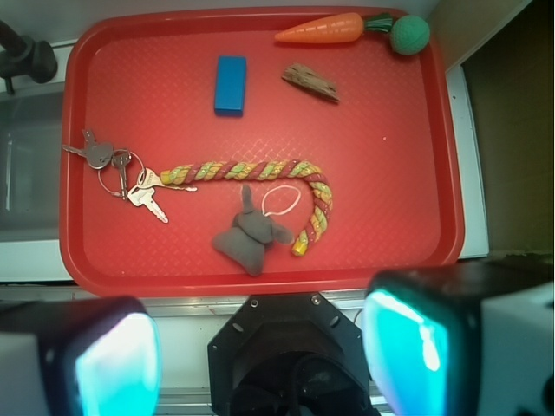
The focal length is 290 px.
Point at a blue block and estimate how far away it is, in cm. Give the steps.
Location: (230, 85)
Edge pixels: (228, 115), (232, 55)
Apparent size = √((232 - 228)² + (115 - 55)²) = 60 px
True size ≈ 6.4 cm
Distance = focal length · true size / apparent size = 290 · 6.4 / 60 = 30.9 cm
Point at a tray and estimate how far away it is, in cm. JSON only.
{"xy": [95, 251], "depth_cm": 28.2}
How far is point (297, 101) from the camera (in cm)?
29.9
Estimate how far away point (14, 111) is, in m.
0.301
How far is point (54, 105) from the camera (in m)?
0.301
